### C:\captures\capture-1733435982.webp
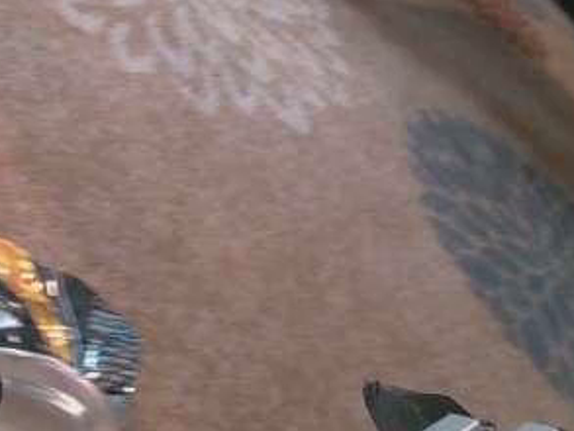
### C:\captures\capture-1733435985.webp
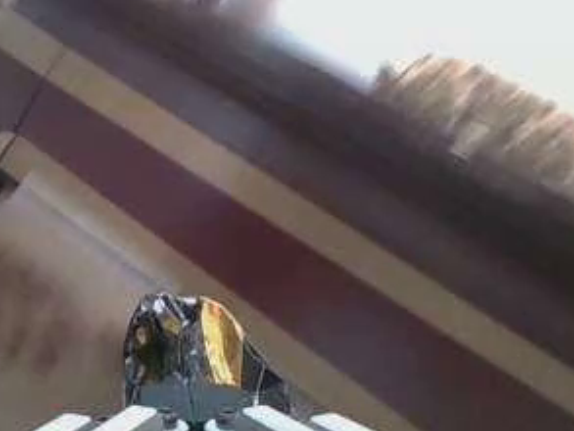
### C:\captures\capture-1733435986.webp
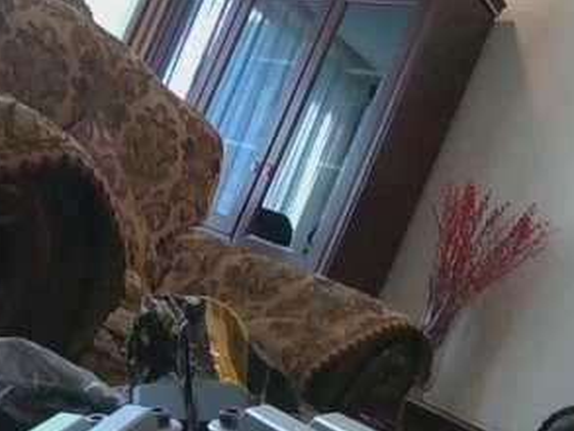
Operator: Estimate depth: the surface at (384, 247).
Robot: 310 cm
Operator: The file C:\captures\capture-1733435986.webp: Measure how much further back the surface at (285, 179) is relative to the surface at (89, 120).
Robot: 155 cm
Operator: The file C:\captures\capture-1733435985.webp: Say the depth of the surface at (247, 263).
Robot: 56 cm
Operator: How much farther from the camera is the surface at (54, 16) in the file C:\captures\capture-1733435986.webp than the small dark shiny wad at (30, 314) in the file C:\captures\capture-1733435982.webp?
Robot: 129 cm
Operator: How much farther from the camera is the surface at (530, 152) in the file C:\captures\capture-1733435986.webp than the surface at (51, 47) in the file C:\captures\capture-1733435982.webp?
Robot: 261 cm
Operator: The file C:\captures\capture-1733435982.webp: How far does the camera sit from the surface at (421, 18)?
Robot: 99 cm
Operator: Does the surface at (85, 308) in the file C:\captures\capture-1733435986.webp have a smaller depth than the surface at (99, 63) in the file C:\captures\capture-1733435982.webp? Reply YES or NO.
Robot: NO
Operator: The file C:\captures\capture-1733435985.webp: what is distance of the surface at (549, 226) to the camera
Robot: 47 cm
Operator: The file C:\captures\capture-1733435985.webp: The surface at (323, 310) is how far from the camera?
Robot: 54 cm
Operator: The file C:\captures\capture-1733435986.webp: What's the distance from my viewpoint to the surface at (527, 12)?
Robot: 325 cm
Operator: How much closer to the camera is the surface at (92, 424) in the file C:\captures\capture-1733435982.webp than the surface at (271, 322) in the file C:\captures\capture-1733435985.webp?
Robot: 32 cm
